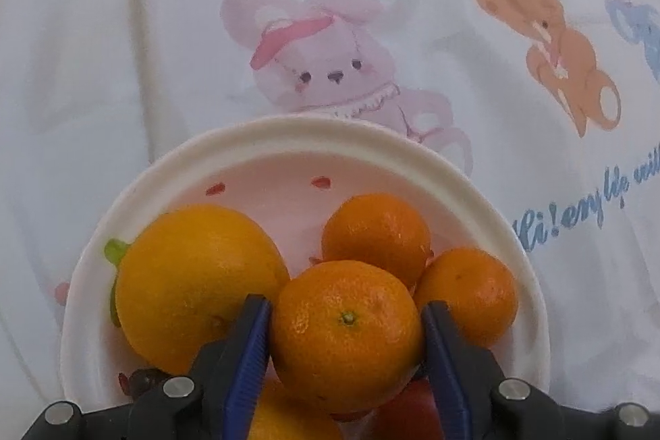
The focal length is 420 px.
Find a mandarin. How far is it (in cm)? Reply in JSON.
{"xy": [345, 335], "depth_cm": 10.0}
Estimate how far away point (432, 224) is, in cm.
18.7
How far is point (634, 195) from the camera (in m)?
0.231
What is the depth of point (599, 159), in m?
0.234
